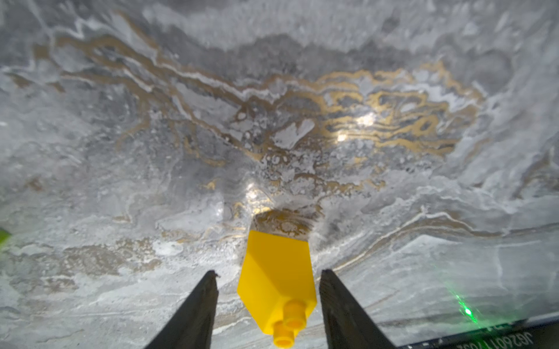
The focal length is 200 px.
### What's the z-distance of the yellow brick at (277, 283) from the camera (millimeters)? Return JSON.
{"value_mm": 81}

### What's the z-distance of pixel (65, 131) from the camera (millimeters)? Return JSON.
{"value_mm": 78}

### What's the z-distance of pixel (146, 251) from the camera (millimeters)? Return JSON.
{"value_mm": 112}

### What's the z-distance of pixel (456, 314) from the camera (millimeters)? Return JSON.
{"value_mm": 133}

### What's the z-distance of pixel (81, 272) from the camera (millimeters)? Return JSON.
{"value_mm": 124}

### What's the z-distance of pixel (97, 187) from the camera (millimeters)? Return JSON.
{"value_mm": 91}

